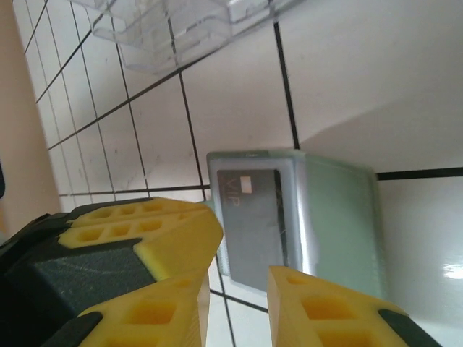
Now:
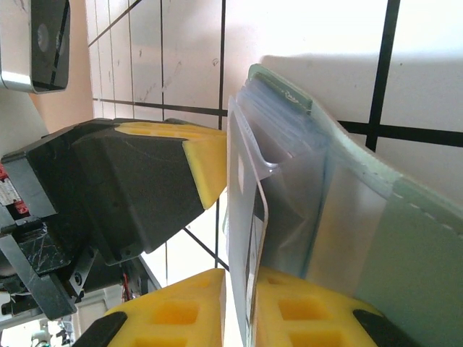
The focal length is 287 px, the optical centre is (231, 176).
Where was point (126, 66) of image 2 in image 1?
[101, 163]
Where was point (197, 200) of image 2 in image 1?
moved
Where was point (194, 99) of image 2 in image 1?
[177, 181]
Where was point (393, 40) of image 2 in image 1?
[299, 135]
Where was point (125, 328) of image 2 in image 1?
on the gripper
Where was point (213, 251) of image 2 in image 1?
[221, 292]
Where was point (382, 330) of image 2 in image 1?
on the gripper
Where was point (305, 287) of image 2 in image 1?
on the gripper
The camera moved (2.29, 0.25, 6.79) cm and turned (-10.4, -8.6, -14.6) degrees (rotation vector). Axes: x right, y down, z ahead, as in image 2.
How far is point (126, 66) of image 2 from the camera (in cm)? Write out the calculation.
In image 1: (101, 163)
Lens distortion: small
Without the rotation = (101, 163) rotated by (10.4, 8.6, 14.6) degrees = (160, 86)
Parallax in x = 160 - 126 = 34 px
Pixels from centre = 160 - 231 = -71 px
Depth = (focal length * move right - pixels from centre * move ahead) / parallax = (287 * 2.29 - (-71) * 6.79) / 34 = (657.23 - (-482.09)) / 34 = 1139.32 / 34 = 33.5 cm
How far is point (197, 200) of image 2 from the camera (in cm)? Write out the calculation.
In image 1: it moved, so can't triangulate
Depth by eye: about 13.3 cm
